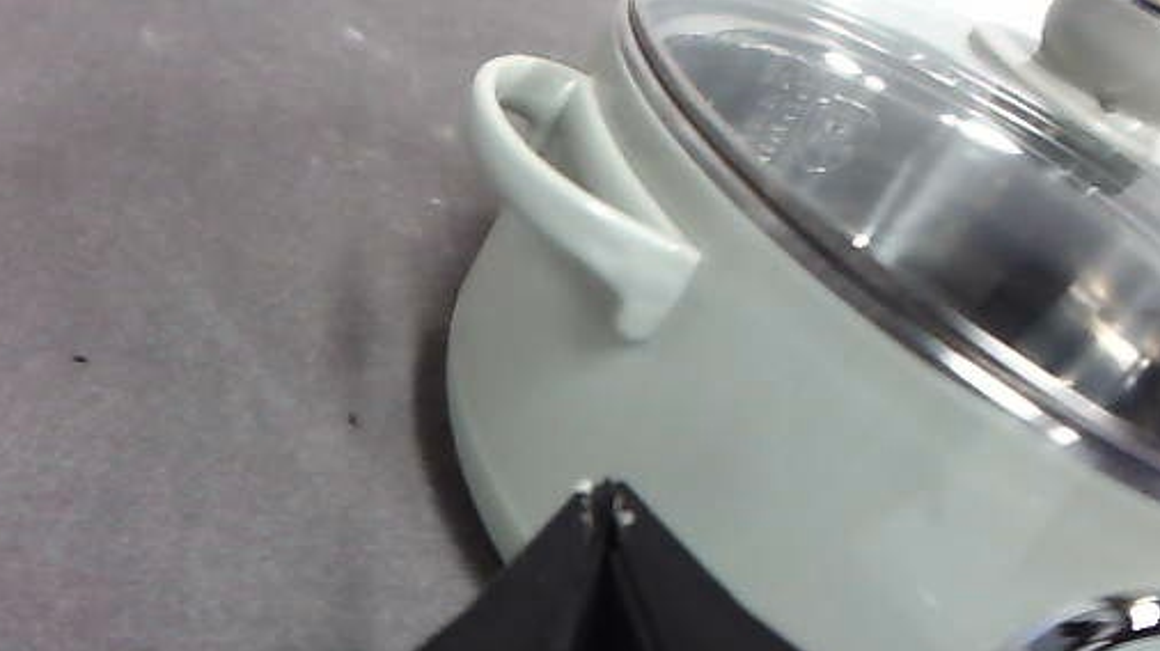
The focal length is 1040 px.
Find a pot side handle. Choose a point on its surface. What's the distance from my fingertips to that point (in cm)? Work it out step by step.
Where the fingertips would meet: at (603, 519), depth: about 13.3 cm
Pot side handle: at (645, 262), depth: about 20.5 cm
Forward = object depth - fingertip depth = 20.5 - 13.3 = 7.2 cm
Right of the fingertips: about 0.8 cm
Down from the fingertips: about -3.6 cm
Total distance = sqrt(forward^2 + right^2 + down^2) = sqrt(7.2^2 + 0.8^2 + (-3.6)^2) = 8.1 cm
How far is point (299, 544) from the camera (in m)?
0.27
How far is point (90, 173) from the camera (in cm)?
33.9
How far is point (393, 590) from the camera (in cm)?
26.7
